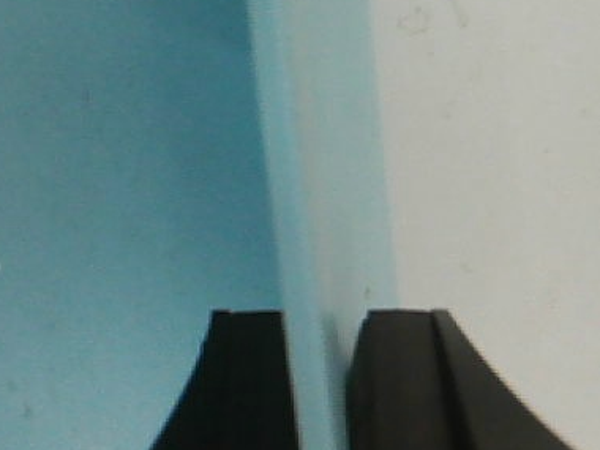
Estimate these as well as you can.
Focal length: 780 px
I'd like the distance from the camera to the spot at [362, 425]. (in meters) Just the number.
0.090
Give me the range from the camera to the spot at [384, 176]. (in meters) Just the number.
0.242
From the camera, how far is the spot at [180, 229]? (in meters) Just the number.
0.229
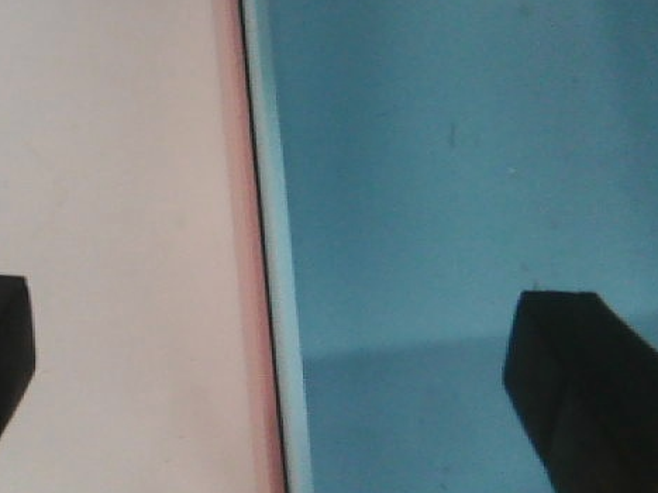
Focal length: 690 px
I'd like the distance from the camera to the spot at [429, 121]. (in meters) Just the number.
0.308
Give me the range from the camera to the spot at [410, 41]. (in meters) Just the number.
0.307
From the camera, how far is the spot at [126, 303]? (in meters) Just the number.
0.269
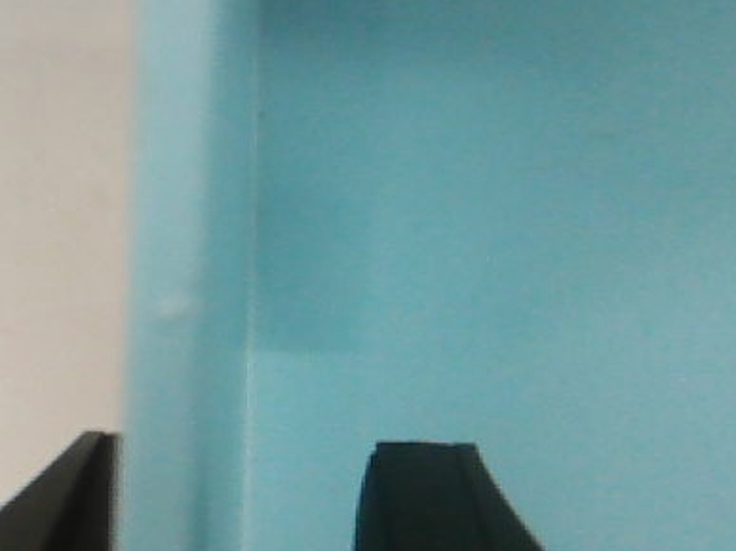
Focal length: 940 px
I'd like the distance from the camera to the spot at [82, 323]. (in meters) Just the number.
0.243
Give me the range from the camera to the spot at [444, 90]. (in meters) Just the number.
0.192
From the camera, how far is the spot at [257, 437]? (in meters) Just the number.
0.191
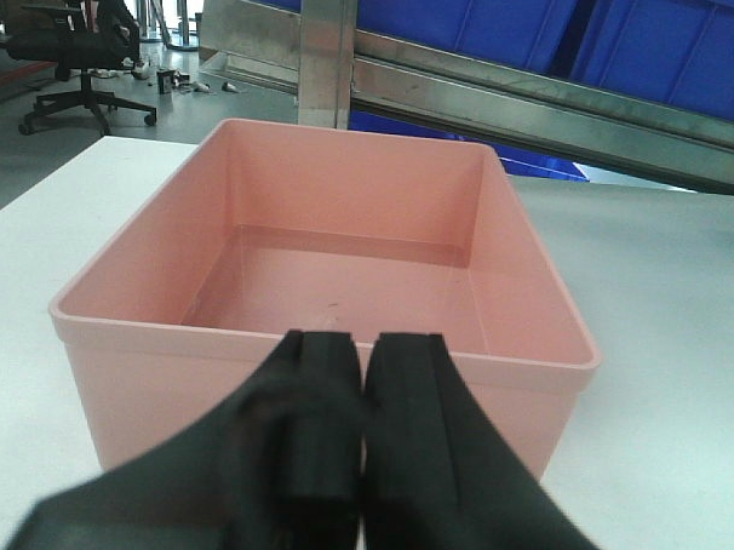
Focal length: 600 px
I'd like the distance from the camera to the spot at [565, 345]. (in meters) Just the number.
0.290
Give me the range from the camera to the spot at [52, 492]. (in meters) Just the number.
0.303
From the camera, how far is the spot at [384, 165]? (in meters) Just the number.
0.511
